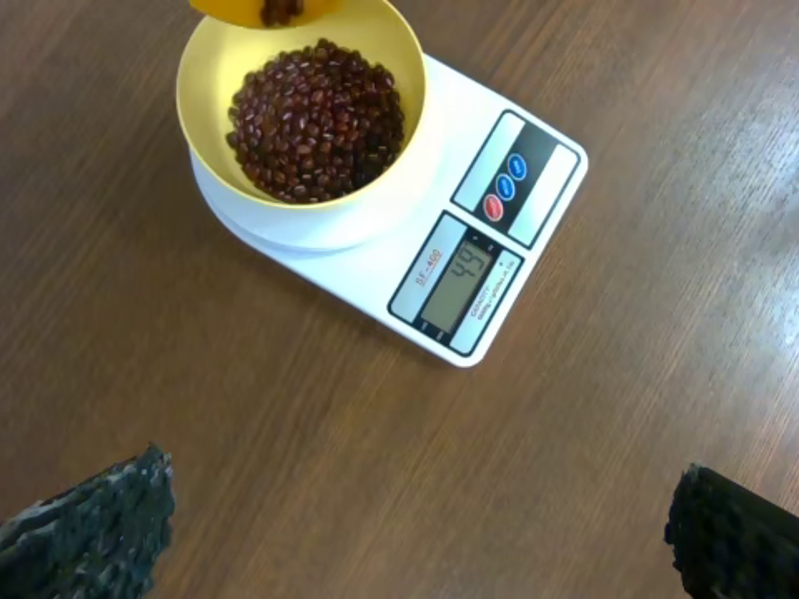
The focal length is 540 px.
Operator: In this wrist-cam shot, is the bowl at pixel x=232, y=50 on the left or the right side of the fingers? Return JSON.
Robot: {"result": "left"}
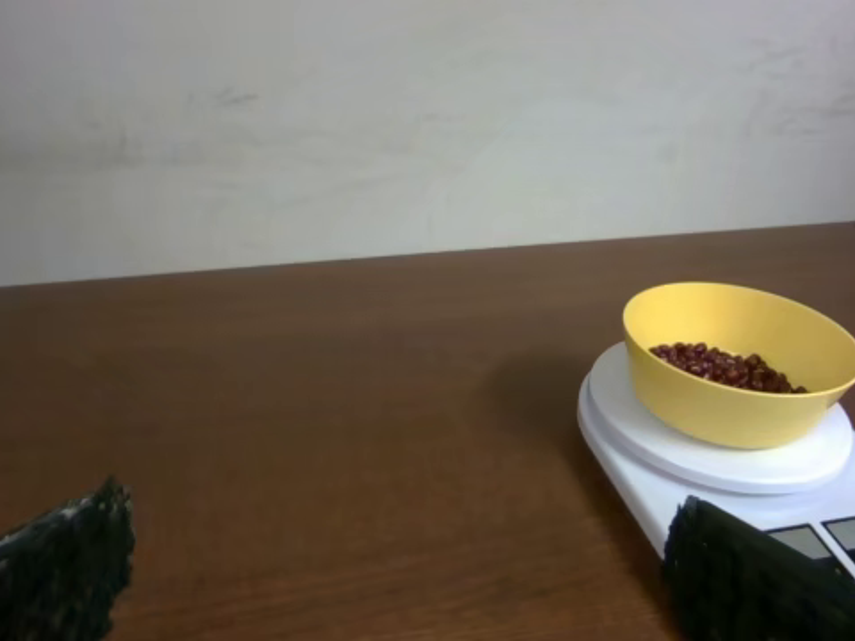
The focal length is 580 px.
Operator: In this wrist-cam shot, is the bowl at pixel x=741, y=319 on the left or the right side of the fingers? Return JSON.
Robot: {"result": "right"}
